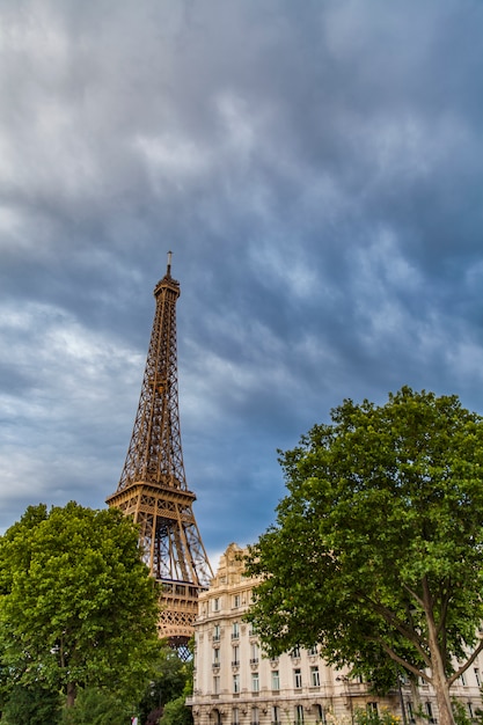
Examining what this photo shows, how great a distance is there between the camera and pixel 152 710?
66250mm

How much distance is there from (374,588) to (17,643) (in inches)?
821

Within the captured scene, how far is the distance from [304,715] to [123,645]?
2018 centimetres

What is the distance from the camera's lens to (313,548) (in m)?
22.9

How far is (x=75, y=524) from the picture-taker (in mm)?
33469

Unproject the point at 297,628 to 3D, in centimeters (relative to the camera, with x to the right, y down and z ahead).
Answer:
(234, 1119, 2322)

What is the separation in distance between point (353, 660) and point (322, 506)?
26.4ft

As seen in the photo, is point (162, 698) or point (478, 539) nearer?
point (478, 539)

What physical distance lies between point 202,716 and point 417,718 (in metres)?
32.1

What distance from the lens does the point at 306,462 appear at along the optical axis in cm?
2350

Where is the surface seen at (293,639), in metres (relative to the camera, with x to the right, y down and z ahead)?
(2.18, 11.58, 23.03)

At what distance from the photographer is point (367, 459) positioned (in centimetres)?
2161

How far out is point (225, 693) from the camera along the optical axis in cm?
5091

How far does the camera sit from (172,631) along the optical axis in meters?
68.4

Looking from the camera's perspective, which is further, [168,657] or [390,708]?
[168,657]

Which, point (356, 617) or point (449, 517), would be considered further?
point (356, 617)

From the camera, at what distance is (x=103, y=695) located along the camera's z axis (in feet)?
87.9

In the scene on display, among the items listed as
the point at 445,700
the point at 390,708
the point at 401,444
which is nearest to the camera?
the point at 445,700

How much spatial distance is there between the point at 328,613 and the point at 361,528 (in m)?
4.76

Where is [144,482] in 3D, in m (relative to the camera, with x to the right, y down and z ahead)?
(-13.97, 17.21, 79.19)

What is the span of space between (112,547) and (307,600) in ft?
51.2

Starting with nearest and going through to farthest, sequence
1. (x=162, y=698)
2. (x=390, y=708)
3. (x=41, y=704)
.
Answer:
(x=41, y=704), (x=390, y=708), (x=162, y=698)

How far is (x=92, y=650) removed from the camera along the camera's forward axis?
30516 mm
